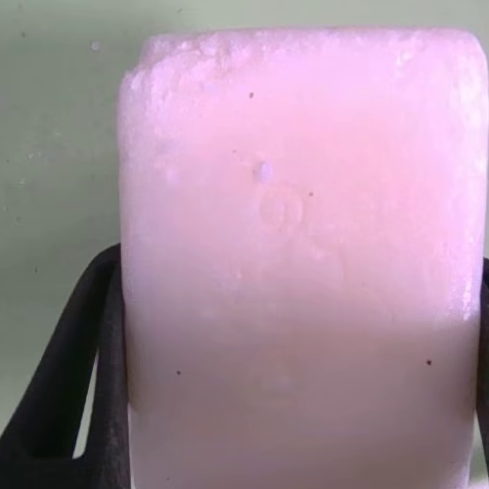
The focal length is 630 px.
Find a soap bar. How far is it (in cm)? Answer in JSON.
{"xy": [303, 133], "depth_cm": 10.3}
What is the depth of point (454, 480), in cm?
11.6
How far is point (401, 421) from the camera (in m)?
0.11
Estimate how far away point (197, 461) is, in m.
0.12
